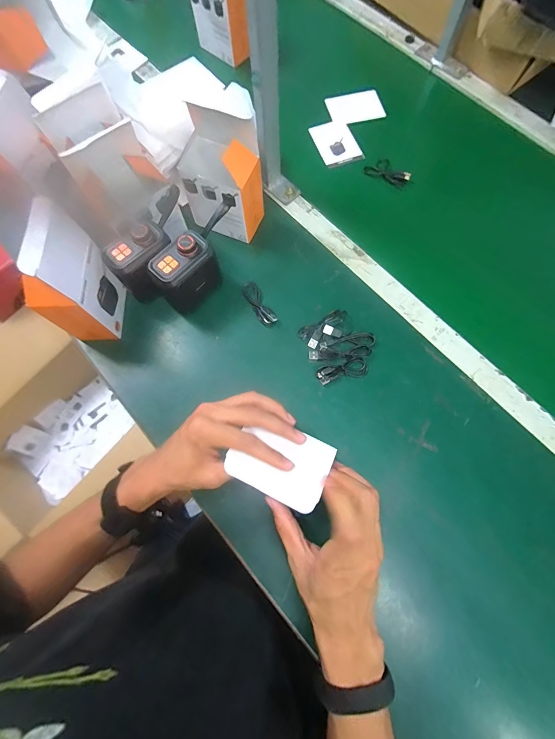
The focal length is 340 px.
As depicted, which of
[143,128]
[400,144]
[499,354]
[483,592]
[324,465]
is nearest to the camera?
[324,465]

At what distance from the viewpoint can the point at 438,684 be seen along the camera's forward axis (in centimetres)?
37.9

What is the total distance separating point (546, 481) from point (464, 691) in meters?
0.266

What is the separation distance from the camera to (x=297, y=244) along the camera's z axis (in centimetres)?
55.5

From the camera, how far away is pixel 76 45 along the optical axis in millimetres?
454

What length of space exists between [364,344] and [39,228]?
411 millimetres

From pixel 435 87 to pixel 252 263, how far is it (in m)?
0.552

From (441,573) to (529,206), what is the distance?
0.708m

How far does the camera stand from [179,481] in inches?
13.00

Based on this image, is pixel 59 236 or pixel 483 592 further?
pixel 483 592

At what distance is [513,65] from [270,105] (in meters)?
0.477

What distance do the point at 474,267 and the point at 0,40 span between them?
2.896 ft

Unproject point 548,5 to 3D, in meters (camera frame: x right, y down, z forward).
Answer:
(0.379, -0.509, 0.470)

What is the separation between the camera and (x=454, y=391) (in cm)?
47.4

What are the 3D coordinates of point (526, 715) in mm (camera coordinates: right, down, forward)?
(279, 389, 378)

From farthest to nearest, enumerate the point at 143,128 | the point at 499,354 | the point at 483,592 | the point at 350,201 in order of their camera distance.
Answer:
1. the point at 499,354
2. the point at 350,201
3. the point at 143,128
4. the point at 483,592

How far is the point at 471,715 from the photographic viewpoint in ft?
1.226

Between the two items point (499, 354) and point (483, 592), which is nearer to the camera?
point (483, 592)

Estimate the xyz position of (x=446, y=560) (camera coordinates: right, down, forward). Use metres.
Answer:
(0.212, 0.240, 0.422)

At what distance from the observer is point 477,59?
62.6cm

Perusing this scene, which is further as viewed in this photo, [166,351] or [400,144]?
[400,144]

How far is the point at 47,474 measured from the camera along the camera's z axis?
3.484 ft

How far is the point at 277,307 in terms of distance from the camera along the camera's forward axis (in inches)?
20.16
